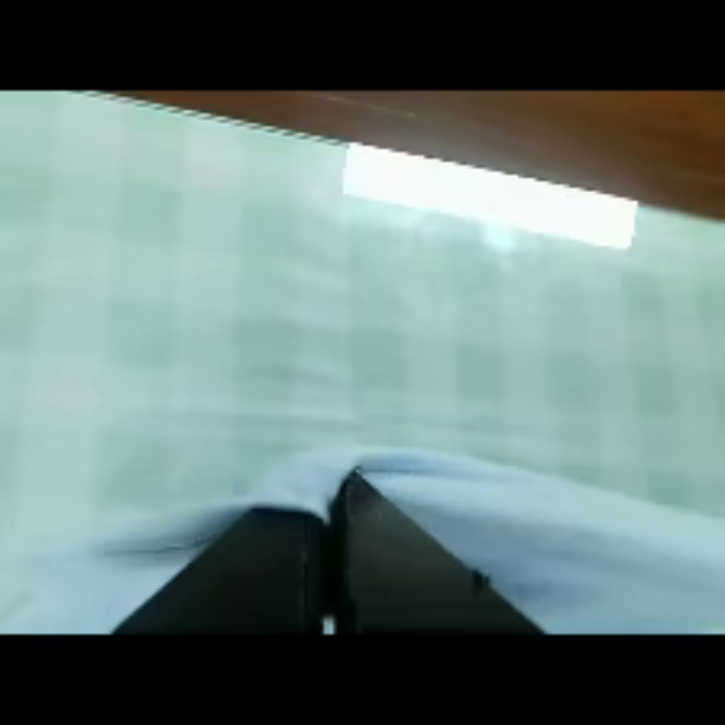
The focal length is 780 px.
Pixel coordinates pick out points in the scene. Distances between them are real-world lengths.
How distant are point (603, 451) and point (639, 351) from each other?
0.09 meters

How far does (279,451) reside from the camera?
0.46m

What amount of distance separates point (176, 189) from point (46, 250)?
8.8 centimetres

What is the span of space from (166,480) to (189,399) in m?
0.05

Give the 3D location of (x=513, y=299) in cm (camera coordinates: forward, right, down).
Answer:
(54.7, 12.3, -5.3)

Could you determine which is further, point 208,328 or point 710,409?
point 710,409

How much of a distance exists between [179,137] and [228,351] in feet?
0.47

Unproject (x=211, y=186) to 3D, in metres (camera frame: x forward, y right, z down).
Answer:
(0.487, -0.079, -0.118)

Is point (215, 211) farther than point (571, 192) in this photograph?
No

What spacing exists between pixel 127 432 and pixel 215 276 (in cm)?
10.9

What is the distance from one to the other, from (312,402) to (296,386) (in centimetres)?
1.4

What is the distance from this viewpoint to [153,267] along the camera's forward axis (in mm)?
458

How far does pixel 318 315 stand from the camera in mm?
489

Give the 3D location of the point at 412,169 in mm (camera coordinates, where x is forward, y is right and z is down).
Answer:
(547, 53, -145)

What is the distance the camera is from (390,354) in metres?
0.50

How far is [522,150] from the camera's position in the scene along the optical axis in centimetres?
59.2

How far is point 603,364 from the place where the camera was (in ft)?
1.85

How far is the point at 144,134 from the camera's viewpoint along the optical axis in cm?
48.0

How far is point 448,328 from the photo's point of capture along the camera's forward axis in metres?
0.52

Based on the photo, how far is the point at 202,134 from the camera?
0.49 m
